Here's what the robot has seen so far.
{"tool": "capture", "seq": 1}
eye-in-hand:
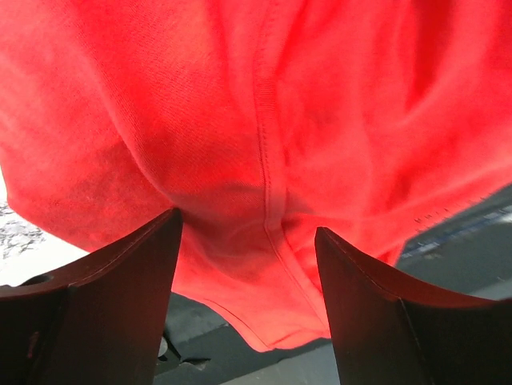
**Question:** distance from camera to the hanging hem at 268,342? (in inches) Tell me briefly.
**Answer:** Around 9.4 inches.

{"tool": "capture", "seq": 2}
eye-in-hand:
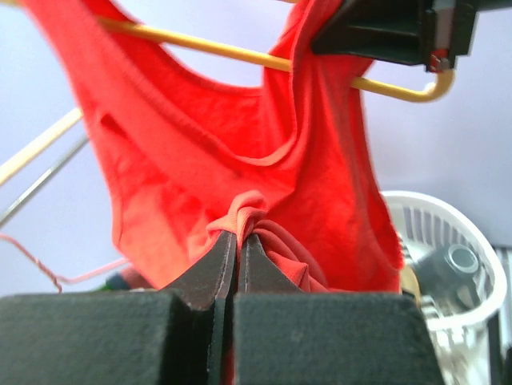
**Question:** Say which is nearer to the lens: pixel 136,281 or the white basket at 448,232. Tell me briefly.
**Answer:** It's pixel 136,281.

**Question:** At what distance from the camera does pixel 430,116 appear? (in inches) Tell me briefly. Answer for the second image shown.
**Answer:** About 21.6 inches from the camera.

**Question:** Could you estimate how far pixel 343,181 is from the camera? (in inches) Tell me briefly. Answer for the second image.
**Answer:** 10.1 inches from the camera.

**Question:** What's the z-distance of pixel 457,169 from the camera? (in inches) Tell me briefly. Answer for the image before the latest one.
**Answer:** That's 5.6 inches.

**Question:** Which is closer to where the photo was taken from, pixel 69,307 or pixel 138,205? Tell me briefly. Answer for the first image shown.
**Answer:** The closer one is pixel 69,307.

